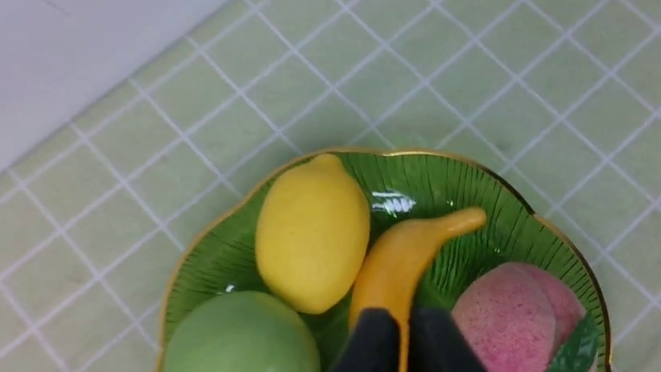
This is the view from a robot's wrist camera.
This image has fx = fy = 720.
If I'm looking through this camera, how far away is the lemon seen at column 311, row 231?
36.8 cm
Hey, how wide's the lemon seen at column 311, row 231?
6.0 cm
